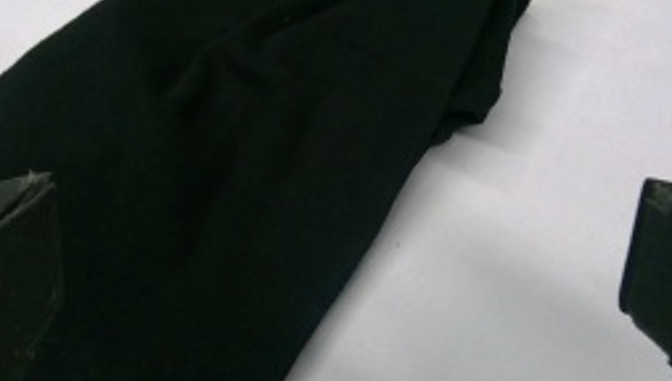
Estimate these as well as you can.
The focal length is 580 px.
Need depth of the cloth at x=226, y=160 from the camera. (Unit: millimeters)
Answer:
around 235 mm
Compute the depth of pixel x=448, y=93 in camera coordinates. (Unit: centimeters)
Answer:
around 22.1 cm
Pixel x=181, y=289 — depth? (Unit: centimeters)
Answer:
around 20.3 cm
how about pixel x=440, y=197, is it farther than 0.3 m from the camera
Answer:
no
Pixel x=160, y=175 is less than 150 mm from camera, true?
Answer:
no
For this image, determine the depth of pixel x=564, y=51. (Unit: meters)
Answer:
around 0.266 m
